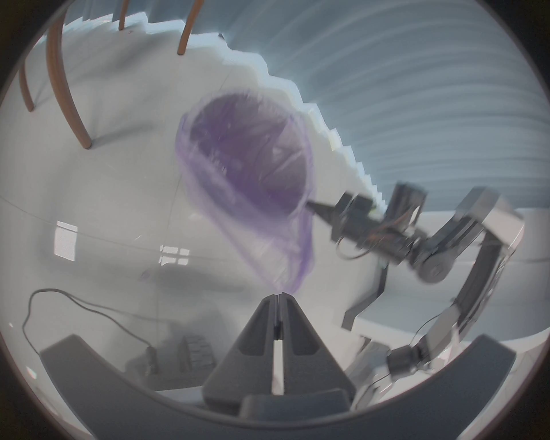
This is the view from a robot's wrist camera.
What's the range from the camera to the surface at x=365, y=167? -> around 1024mm
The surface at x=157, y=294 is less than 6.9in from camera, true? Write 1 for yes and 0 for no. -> 0
